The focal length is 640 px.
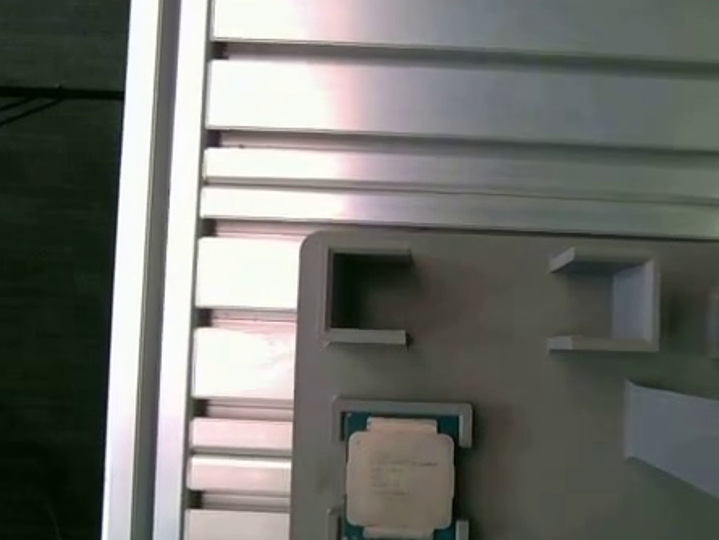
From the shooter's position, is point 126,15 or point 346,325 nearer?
point 346,325

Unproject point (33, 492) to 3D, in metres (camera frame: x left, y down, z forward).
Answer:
(0.572, 0.391, 1.135)

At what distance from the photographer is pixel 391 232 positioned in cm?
28.3

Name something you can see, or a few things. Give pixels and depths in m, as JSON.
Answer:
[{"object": "cpu", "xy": [398, 476], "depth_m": 0.251}]

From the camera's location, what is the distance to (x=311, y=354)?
0.904ft

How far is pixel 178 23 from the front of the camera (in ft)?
1.000

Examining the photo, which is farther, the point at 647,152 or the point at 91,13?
the point at 91,13

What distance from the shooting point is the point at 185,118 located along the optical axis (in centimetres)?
29.7

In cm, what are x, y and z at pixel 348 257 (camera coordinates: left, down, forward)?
(0.4, -0.4, 25.2)

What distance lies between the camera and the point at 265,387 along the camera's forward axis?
283 millimetres

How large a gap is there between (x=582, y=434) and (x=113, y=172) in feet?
3.623

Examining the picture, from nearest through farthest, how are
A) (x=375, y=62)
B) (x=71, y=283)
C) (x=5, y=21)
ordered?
(x=375, y=62), (x=71, y=283), (x=5, y=21)

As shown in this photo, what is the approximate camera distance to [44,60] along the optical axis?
4.088 ft

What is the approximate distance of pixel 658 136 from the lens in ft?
0.919

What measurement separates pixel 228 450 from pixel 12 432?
1053mm

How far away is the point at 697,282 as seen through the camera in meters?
0.266

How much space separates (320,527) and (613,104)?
0.225 metres

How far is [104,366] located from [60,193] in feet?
1.060
